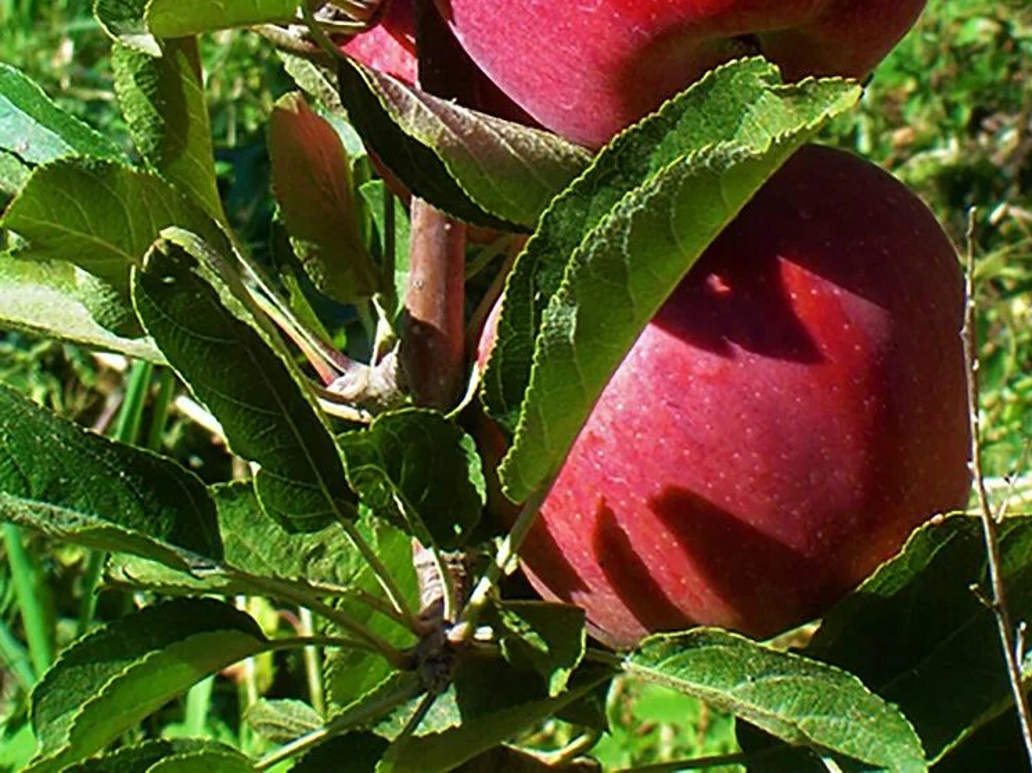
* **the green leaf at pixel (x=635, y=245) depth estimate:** 38.8 centimetres
